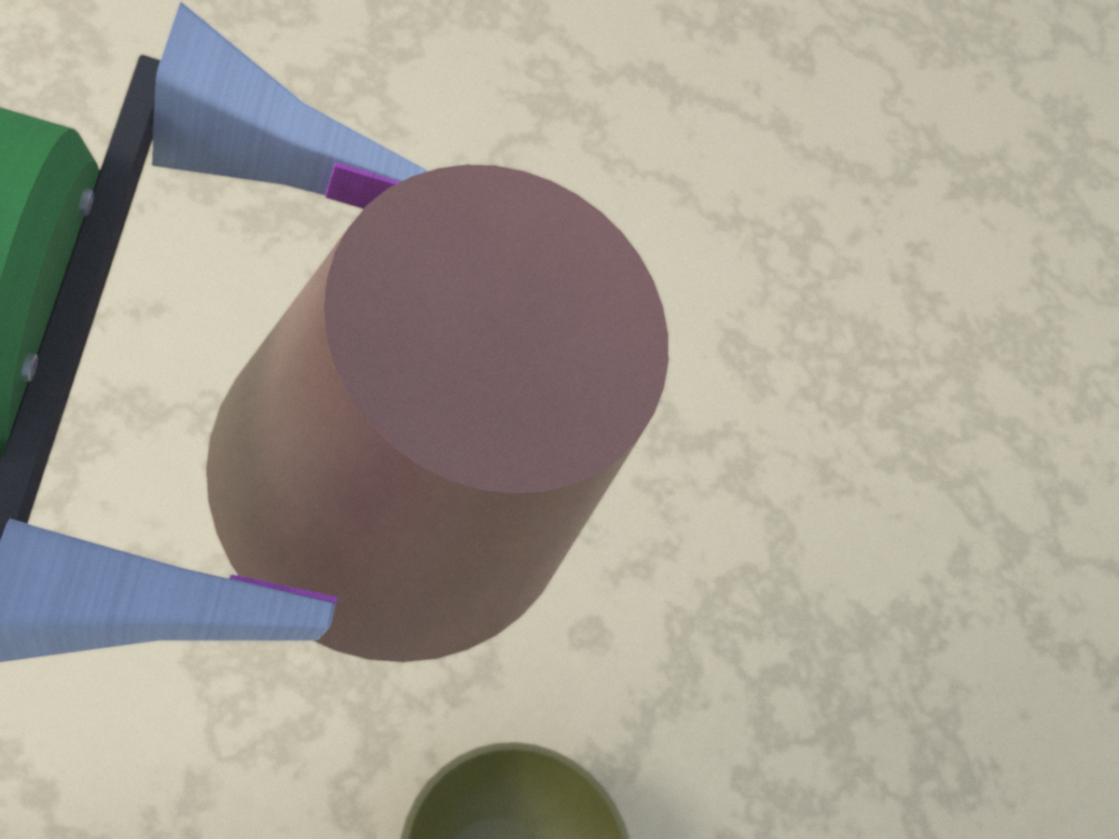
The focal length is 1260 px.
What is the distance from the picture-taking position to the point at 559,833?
1.707 feet

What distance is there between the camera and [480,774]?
51.1 cm

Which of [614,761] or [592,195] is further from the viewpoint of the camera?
[592,195]

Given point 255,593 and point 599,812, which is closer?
point 255,593

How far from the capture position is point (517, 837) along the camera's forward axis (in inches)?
20.46

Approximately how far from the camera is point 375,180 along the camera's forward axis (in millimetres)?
259

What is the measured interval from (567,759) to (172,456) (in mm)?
222

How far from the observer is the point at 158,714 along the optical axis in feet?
1.663

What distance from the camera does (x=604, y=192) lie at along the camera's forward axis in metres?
0.723

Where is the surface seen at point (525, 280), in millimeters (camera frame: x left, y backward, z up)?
(6, -218, 24)

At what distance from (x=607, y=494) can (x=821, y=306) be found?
196 millimetres

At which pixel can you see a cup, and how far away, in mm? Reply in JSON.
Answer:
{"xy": [440, 410], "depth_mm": 205}

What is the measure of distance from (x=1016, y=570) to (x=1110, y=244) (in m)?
0.280

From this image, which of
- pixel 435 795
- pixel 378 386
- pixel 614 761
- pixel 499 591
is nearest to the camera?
pixel 378 386

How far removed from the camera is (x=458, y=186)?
0.220m

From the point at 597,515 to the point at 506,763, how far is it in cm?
14.4

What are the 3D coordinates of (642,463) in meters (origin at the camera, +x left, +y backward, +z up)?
(-0.042, -0.636, -0.022)

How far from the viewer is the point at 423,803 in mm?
487
